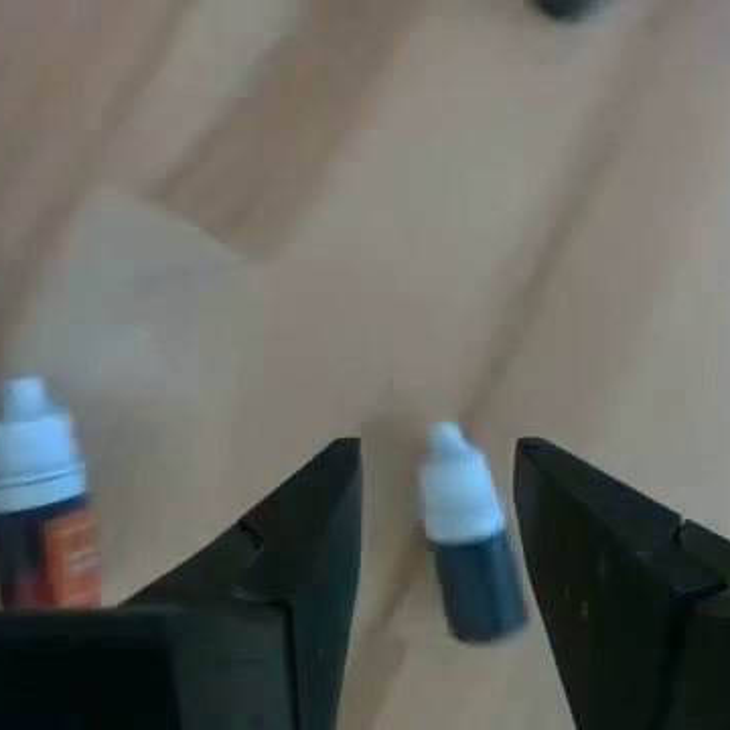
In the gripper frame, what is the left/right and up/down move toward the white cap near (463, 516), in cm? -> Right by 0.4 centimetres / down by 2.3 centimetres
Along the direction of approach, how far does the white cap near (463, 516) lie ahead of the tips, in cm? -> 2.3 centimetres
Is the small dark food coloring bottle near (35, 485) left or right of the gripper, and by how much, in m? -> Left by 0.080 metres
